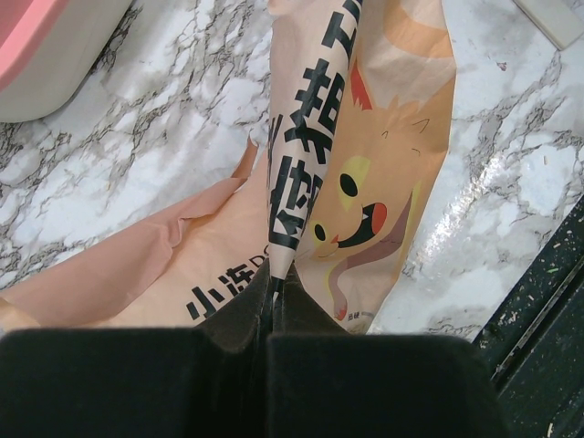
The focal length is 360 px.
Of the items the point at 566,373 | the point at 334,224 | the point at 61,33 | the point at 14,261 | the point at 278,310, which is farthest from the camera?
the point at 14,261

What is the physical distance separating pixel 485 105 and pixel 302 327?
0.276 metres

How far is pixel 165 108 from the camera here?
0.291 m

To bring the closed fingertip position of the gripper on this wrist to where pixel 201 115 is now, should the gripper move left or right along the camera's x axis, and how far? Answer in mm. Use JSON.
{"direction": "left", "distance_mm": 69}

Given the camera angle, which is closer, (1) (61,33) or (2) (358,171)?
(2) (358,171)

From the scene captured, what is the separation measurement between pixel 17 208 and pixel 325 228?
0.272 metres

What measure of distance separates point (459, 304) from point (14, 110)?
13.83 inches

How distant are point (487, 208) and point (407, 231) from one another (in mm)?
111

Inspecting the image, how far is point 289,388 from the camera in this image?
1.22 inches

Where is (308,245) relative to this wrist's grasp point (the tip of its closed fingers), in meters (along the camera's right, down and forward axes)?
(0.013, -0.009, 0.011)

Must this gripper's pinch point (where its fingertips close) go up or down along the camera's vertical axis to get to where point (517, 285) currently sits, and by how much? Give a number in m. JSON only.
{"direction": "down", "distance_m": 0.030}

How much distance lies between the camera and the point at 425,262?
0.272 m

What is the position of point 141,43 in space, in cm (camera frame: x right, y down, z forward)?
(-12.8, -15.1, 29.7)

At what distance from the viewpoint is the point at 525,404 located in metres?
0.261

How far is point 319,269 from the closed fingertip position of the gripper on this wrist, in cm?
3.3

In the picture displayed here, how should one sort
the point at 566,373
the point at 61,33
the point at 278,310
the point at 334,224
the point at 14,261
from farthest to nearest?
the point at 14,261
the point at 566,373
the point at 61,33
the point at 334,224
the point at 278,310

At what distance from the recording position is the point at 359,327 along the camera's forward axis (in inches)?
8.16

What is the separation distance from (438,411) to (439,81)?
0.170m

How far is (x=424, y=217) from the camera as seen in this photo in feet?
0.900

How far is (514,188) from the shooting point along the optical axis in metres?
0.274

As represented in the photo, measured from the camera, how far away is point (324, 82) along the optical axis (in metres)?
0.107

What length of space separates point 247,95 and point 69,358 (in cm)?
28.2

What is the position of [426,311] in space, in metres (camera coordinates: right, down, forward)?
(0.100, 0.067, 0.268)

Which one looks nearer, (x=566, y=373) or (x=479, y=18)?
(x=566, y=373)

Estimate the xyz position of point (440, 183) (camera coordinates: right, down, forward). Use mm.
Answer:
(113, -31, 276)

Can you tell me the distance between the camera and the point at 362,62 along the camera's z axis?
15.0 cm

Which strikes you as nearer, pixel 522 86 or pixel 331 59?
pixel 331 59
